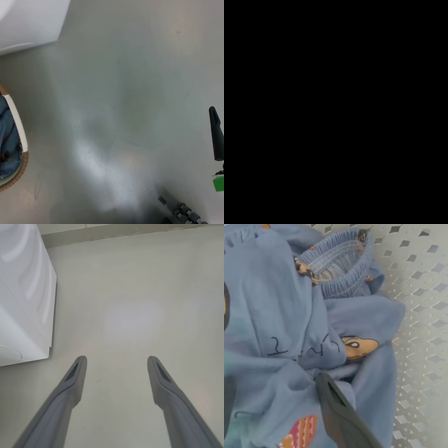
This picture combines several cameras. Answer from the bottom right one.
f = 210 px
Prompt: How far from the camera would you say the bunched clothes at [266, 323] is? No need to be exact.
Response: 0.09 m

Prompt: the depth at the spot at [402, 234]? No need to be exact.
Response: 0.14 m

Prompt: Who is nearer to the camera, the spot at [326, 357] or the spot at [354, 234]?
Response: the spot at [326, 357]

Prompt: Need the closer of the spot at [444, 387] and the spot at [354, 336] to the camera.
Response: the spot at [354, 336]

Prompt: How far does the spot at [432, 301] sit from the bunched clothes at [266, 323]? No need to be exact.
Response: 0.11 m

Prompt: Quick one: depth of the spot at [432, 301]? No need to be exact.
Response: 0.15 m

